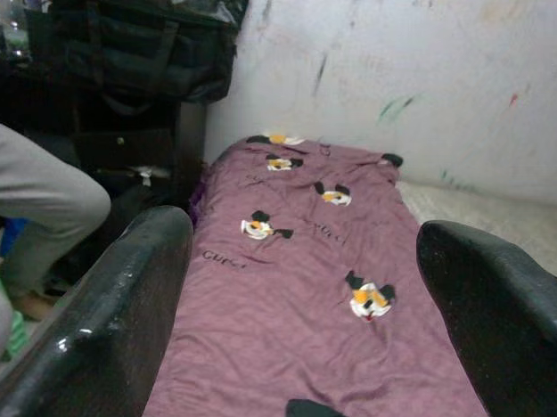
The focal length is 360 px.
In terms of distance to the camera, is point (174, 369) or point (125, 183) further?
point (125, 183)

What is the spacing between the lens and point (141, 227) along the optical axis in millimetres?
82

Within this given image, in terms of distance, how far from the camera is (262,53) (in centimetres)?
126.1

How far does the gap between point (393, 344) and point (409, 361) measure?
0.037 m

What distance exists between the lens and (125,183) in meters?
1.043

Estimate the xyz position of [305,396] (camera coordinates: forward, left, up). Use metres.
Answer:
(0.507, -0.037, -0.261)

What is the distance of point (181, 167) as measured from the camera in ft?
3.643

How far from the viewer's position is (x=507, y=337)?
66 mm

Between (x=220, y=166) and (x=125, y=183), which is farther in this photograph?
(x=220, y=166)

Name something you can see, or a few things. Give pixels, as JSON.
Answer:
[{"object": "white wall", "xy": [423, 72]}]

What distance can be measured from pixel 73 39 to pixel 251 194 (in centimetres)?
59.0

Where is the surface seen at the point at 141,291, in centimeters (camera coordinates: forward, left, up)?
(6.6, 2.5, -1.5)

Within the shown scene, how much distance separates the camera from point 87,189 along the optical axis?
33.08 inches

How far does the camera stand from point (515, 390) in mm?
65

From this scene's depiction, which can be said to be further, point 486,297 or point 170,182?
point 170,182

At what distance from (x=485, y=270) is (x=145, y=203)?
102.9 centimetres

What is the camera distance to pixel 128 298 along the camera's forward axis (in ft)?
0.203

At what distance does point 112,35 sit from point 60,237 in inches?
20.05
